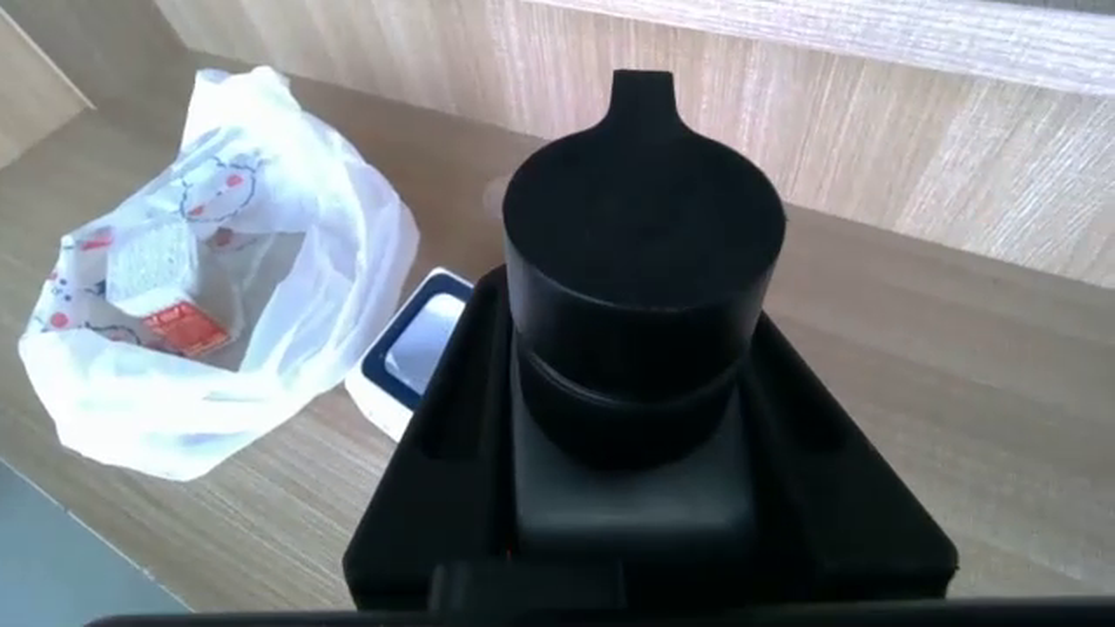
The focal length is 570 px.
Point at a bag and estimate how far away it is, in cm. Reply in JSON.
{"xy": [297, 211], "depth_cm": 54.2}
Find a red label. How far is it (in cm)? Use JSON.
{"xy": [192, 331], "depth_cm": 44.5}
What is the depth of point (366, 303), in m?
0.409
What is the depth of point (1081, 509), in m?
0.329
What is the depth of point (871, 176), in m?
0.430
